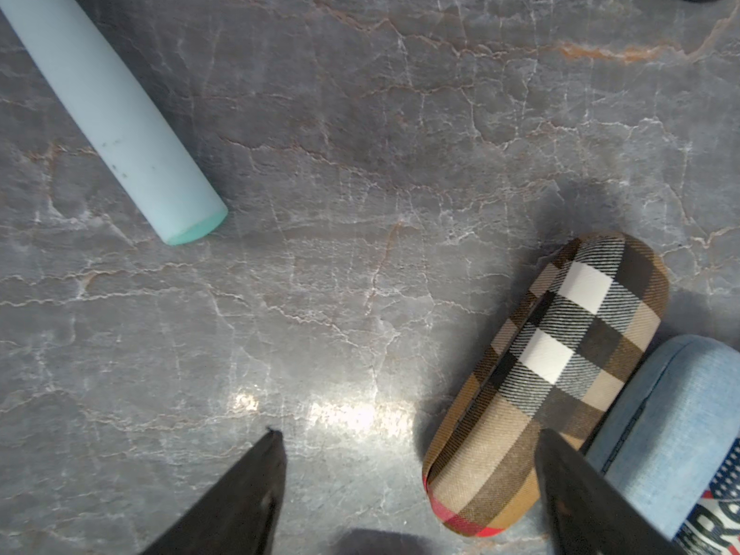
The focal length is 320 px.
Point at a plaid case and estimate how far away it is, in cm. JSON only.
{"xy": [555, 368], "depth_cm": 13.6}
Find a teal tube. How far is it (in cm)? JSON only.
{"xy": [113, 111], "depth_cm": 10.5}
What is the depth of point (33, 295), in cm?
13.4
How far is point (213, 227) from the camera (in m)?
0.13
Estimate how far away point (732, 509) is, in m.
0.17
